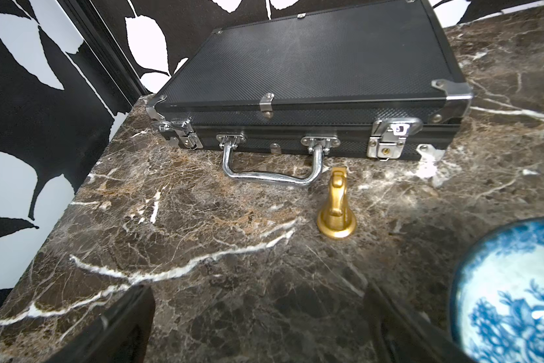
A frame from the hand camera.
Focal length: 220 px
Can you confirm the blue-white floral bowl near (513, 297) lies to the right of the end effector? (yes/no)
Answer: yes
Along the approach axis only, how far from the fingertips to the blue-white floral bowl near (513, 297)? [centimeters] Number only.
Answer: 1.3
